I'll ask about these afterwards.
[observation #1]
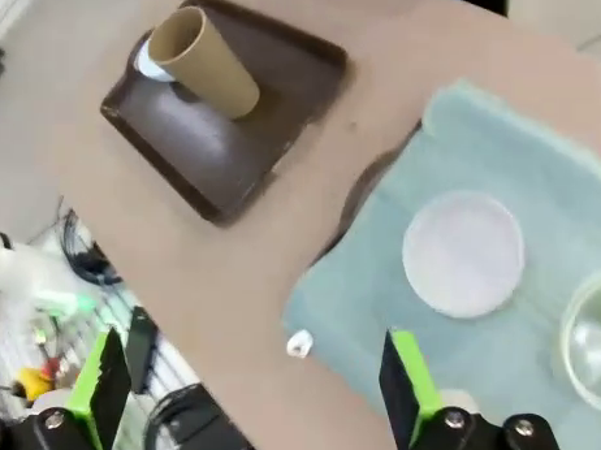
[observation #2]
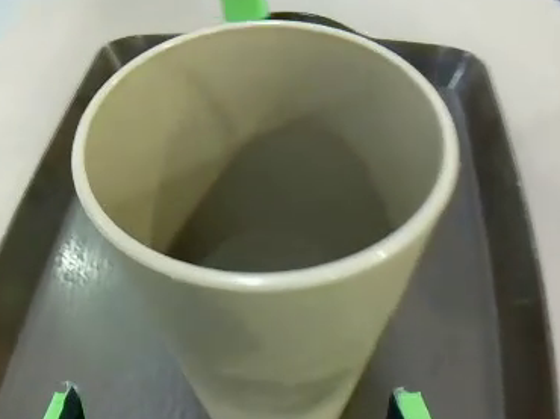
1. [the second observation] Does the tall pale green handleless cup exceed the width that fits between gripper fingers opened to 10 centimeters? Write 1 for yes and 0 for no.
0
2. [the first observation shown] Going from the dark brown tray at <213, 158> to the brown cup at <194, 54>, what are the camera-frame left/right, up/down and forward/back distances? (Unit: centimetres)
left 1.4 centimeters, up 10.5 centimeters and back 13.5 centimeters
